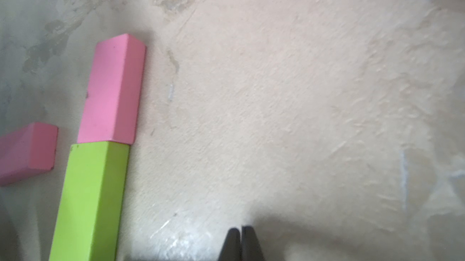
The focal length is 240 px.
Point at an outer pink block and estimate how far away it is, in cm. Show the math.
Location: (112, 102)
Edges: (106, 140), (118, 36)
Size in the image = √((118 − 106)² + (140 − 36)²) = 105 px
Physical size ≈ 5.9 cm
Depth = focal length × physical size / size in the image = 240 × 5.9 / 105 = 13.5 cm
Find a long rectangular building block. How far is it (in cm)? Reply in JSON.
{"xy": [88, 214], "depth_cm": 11.8}
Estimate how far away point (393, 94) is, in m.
0.093
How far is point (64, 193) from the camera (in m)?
0.129
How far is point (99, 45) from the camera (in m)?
0.151
